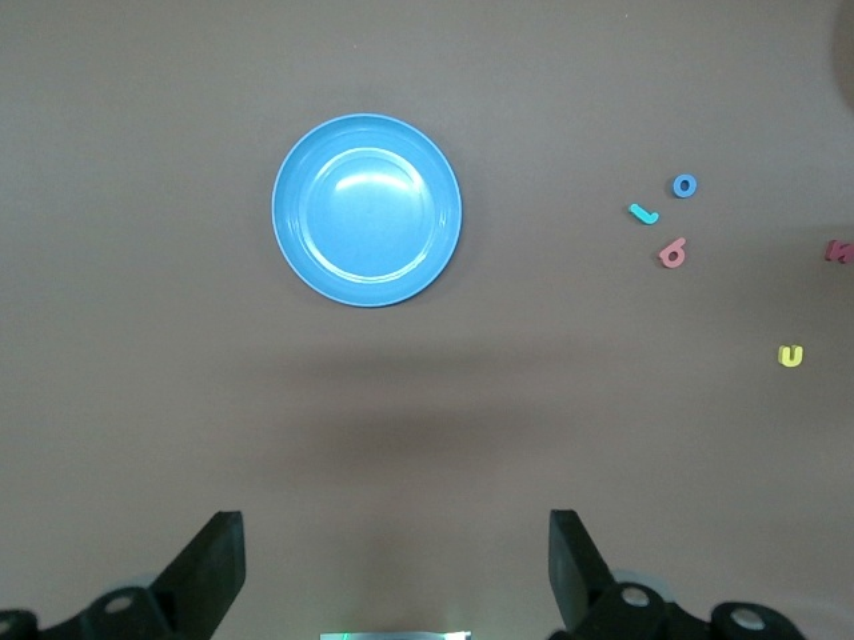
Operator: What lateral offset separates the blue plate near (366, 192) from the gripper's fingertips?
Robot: Left 2.4 in.
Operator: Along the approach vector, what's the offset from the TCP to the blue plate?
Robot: 16.1 in.
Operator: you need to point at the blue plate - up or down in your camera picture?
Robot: Up.
